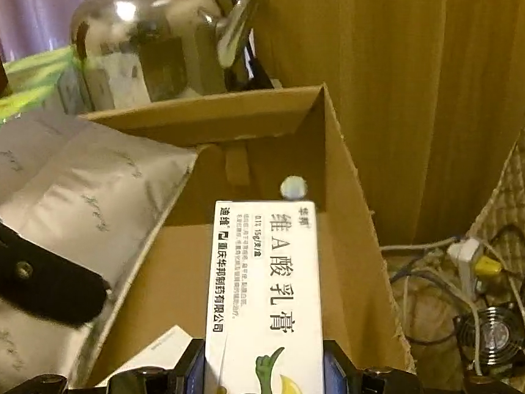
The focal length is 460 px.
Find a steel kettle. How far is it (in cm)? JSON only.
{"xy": [164, 29], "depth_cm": 47.9}
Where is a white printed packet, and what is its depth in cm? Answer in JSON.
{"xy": [262, 382], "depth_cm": 12.8}
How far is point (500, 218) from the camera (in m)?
0.729
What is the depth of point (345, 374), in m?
0.106
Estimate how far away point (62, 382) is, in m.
0.087
